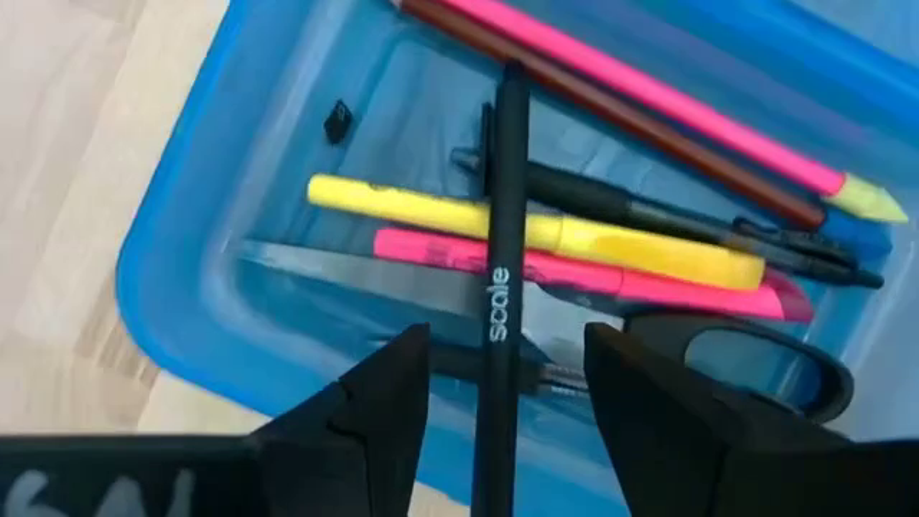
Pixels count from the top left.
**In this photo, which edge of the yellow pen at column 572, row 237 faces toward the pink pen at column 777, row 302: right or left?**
Right

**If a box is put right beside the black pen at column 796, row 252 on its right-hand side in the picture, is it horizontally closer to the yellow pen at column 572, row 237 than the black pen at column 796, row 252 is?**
No

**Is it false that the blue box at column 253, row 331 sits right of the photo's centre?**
Yes

